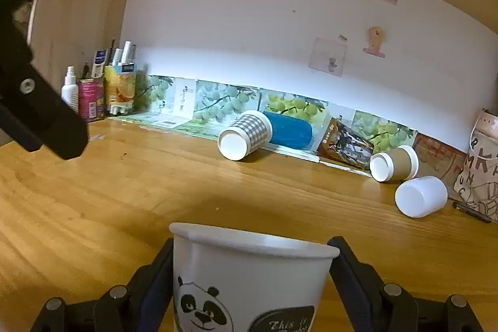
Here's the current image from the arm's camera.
> To get the dark speech bubble sharp after focusing on the white paper cup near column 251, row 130, would the focus have to move farther out?
No
> If both sat the same distance from one lamp, which of the white paper cup or the dark speech bubble would cast the larger shadow?
The white paper cup
> If the two objects were slid sideways until they lined up along the camera's line of sight, which would block the other from view, the dark speech bubble or the white paper cup?
The dark speech bubble
> Centered and lined up on top of the dark speech bubble, would the white paper cup extend past both ends of it?
Yes
